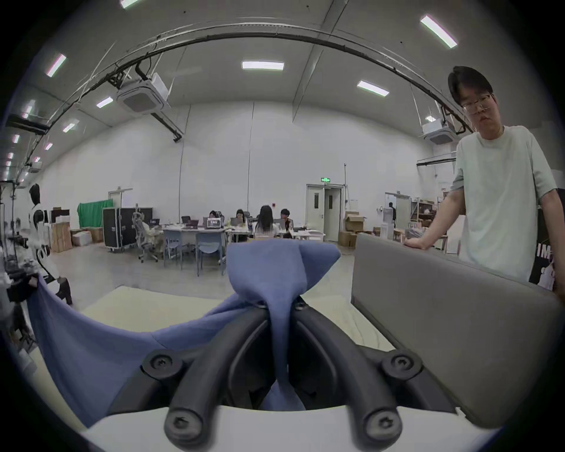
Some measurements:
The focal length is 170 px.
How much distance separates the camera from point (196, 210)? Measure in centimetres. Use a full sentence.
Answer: The distance from the camera to point (196, 210) is 540.2 centimetres.
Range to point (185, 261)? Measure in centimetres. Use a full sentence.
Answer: Seen from the camera, point (185, 261) lies at a depth of 339.8 centimetres.
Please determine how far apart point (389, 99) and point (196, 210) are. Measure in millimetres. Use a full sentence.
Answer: Going straight from point (389, 99) to point (196, 210) covers 8374 millimetres.
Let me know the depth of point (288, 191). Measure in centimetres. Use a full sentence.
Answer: From the viewpoint of this photo, point (288, 191) is 582.6 centimetres away.
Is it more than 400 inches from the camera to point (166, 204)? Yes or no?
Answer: no
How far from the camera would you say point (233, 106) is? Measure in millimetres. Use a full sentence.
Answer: The z-distance from the camera to point (233, 106) is 5225 millimetres.
